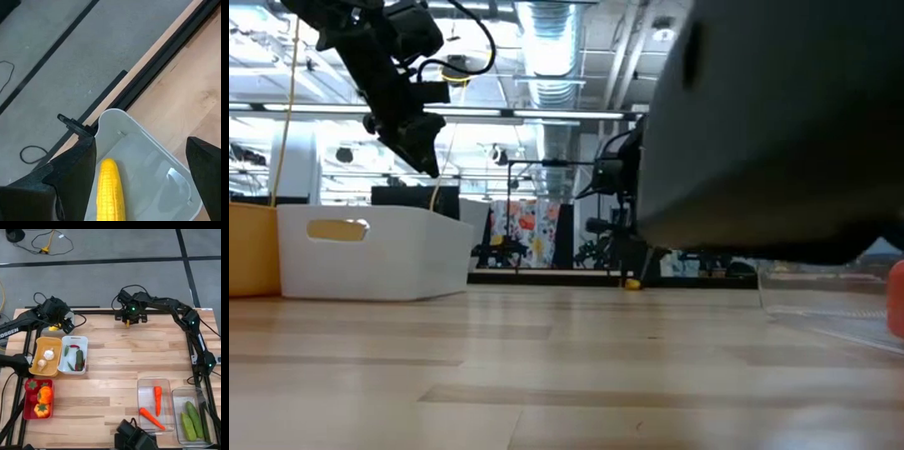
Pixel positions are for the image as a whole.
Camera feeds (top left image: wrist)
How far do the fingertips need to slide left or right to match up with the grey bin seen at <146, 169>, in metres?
right 0.02

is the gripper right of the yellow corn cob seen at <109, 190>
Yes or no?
Yes.

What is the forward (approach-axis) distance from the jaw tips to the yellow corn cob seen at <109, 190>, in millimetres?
104

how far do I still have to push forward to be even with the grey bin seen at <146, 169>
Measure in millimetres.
134

